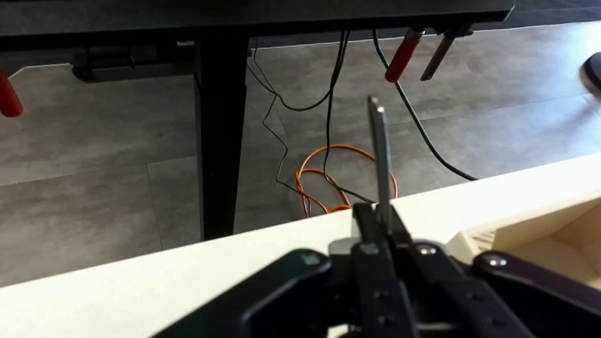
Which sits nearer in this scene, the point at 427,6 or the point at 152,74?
the point at 427,6

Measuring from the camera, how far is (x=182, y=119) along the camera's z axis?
1.368m

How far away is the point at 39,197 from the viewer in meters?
1.124

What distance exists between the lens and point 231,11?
0.374 meters

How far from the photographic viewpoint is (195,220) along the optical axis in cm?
116.9

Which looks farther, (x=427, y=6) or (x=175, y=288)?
(x=427, y=6)

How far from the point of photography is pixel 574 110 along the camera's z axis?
5.724 ft

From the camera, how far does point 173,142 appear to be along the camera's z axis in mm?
1306

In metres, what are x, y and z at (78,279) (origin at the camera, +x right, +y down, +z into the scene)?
(-0.113, 0.056, 0.210)

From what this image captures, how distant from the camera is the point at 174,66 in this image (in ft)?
4.894

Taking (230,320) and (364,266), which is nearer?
(230,320)

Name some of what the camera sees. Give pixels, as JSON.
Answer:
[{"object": "spoon", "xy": [381, 159]}]

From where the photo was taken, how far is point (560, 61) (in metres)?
1.936

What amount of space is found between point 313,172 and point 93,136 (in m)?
0.677

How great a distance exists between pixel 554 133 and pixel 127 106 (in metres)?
1.568

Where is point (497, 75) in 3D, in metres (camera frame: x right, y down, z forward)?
(0.828, -0.391, 1.790)

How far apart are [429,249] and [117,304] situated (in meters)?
0.160

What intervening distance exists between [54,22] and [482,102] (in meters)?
1.632
